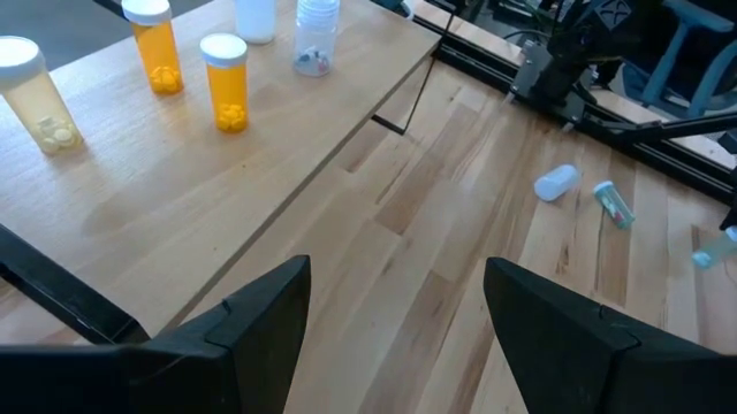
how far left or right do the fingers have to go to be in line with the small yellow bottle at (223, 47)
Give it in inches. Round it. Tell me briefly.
Close to 4 in left.
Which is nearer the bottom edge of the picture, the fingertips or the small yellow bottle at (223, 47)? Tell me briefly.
The fingertips are closer to the bottom edge than the small yellow bottle at (223, 47).
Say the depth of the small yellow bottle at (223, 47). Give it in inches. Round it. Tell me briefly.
Roughly 9 in from the viewpoint.
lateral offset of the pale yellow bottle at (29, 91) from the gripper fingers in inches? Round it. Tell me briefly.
7 in left, more or less.
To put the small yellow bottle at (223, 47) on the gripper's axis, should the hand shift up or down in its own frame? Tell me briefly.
The gripper should go up.
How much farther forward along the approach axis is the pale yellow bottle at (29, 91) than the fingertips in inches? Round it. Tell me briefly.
Roughly 4 in.
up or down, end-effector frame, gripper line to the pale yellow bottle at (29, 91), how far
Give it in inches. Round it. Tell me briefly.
2 in up.
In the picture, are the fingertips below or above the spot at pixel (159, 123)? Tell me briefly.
The fingertips appear below the spot at pixel (159, 123) in the picture.
